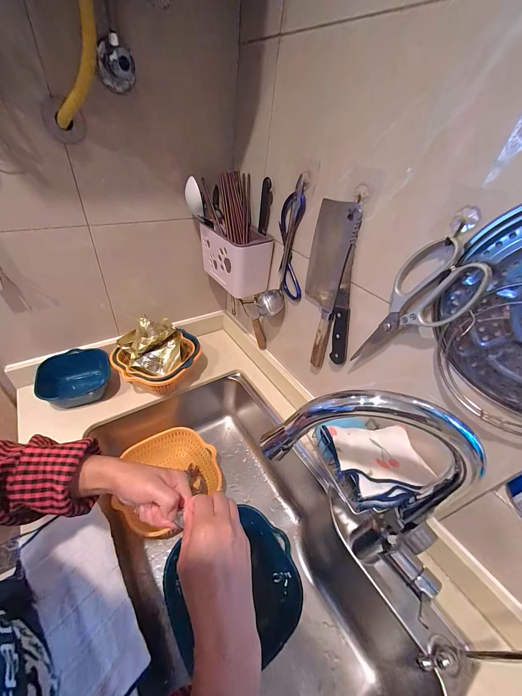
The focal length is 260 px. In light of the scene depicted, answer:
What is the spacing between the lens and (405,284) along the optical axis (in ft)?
1.279

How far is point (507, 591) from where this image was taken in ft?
1.303

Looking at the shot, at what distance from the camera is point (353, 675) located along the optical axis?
0.478 m

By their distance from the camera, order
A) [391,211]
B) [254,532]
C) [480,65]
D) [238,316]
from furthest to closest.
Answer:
1. [238,316]
2. [254,532]
3. [391,211]
4. [480,65]

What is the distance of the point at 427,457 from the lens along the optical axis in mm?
451

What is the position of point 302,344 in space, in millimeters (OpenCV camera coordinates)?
(122, -12, 850)

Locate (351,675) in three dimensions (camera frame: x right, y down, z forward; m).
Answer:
(0.157, 0.589, 0.478)

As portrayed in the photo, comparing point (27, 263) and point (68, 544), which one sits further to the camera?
point (27, 263)

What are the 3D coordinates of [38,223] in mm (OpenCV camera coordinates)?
(-429, -238, 479)

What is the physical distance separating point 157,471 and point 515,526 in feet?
1.547

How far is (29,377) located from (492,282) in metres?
0.909

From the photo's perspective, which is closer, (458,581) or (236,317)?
(458,581)

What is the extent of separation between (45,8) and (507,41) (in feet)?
1.990

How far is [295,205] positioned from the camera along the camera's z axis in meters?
0.509

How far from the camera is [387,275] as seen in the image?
420mm

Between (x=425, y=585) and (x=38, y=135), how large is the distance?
36.64 inches

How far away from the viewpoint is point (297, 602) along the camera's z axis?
50.5 centimetres

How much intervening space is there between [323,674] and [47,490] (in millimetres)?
593

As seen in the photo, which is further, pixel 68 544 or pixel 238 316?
pixel 238 316

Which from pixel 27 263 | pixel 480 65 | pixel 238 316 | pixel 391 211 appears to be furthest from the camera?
pixel 238 316

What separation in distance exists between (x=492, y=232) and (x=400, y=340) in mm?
168

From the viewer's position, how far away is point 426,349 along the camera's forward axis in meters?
0.397

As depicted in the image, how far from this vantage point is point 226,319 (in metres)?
0.882
